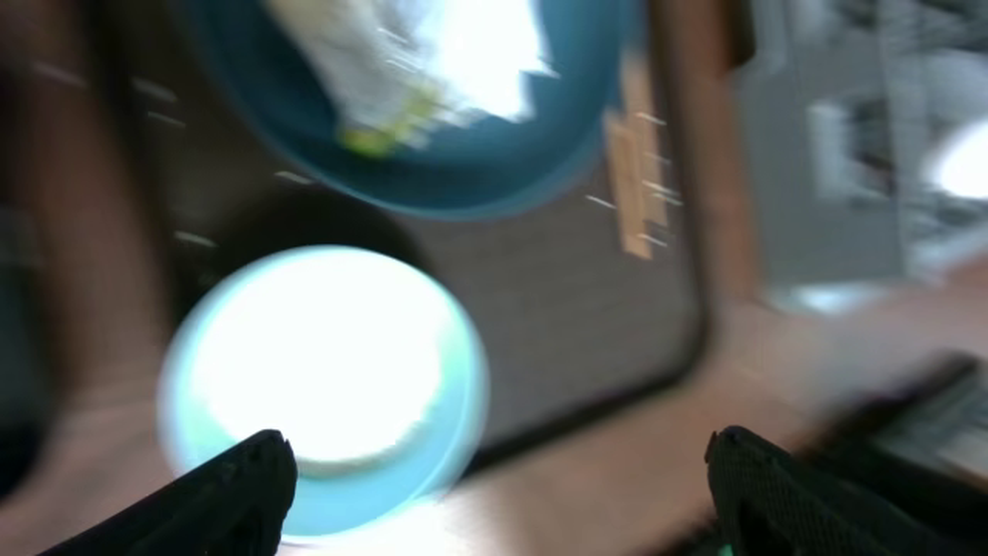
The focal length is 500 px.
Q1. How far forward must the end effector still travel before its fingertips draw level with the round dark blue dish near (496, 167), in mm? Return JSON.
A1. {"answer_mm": 179}

